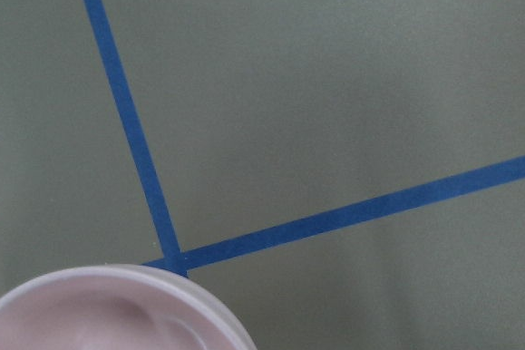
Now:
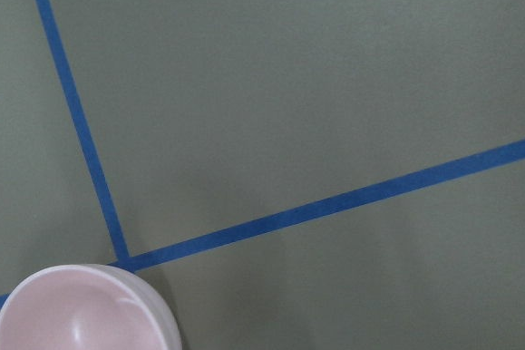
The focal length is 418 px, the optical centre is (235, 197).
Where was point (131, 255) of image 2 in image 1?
[182, 249]
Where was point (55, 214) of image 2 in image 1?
[81, 198]
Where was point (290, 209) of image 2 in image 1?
[401, 189]
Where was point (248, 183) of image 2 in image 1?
[345, 156]
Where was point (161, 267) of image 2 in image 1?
[225, 264]
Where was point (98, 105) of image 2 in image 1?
[143, 57]
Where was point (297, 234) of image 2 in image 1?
[410, 221]
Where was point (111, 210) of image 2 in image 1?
[158, 193]
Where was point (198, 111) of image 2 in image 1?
[278, 63]
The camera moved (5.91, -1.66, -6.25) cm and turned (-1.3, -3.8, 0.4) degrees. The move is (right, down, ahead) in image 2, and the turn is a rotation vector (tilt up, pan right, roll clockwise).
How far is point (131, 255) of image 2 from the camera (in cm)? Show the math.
Same point in image 1: (182, 249)
Lens distortion: small
With the camera's turn undone = (182, 249) rotated by (1.3, 3.8, -0.4) degrees = (210, 239)
Disparity in x = 210 - 131 = 79 px
Pixels from centre = 210 - 235 = -25 px
Depth = (focal length × move right - pixels from centre × move ahead) / disparity = (418 × 5.91 - (-25) × (-6.25)) / 79 = (2470.38 - 156.25) / 79 = 2314.13 / 79 = 29.3 cm
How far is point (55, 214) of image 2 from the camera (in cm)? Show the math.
Same point in image 1: (81, 198)
Lens distortion: small
With the camera's turn undone = (81, 198) rotated by (1.3, 3.8, -0.4) degrees = (112, 190)
Disparity in x = 112 - 55 = 57 px
Pixels from centre = 112 - 235 = -123 px
Depth = (focal length × move right - pixels from centre × move ahead) / disparity = (418 × 5.91 - (-123) × (-6.25)) / 57 = (2470.38 - 768.75) / 57 = 1701.63 / 57 = 29.9 cm
